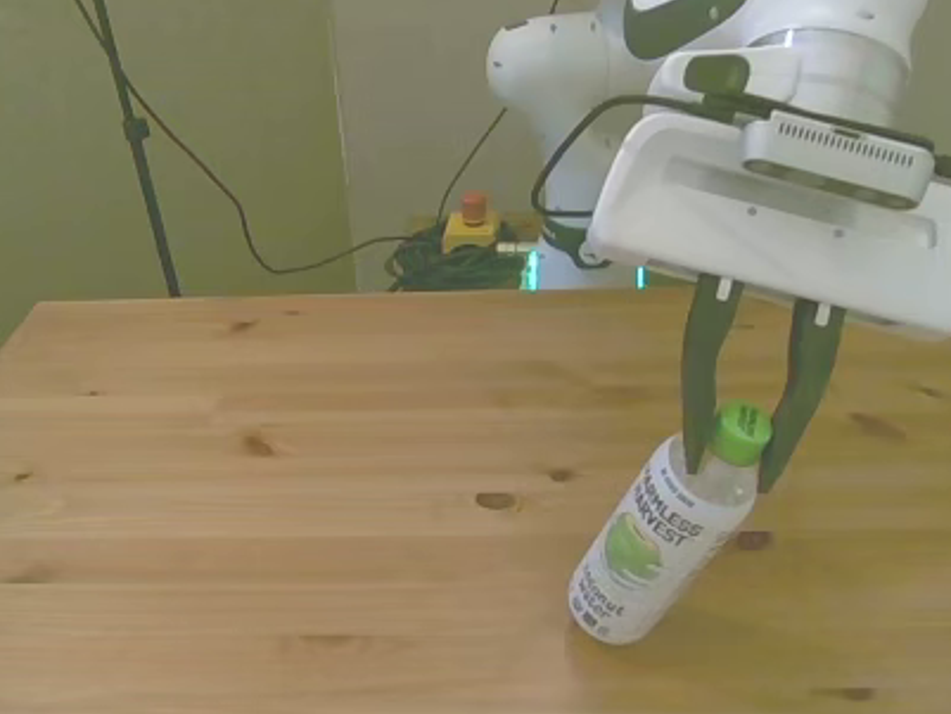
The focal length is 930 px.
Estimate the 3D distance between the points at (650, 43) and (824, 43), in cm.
11.4
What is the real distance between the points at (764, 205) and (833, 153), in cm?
4.0
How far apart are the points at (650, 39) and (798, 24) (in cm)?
9.8
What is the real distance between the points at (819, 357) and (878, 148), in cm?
10.7
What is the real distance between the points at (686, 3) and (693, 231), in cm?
13.8
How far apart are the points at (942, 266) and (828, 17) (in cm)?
13.6
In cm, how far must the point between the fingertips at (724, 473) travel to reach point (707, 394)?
4.2
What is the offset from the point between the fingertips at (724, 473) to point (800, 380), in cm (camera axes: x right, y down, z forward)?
3.6, -4.8, -0.8
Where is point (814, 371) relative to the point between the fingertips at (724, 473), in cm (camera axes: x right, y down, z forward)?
4.3, -5.3, -0.8
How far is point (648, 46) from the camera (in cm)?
54.5
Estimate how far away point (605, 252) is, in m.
0.496
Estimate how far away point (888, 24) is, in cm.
45.8
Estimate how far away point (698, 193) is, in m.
0.475
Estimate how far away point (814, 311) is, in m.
0.473
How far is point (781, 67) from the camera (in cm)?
45.8
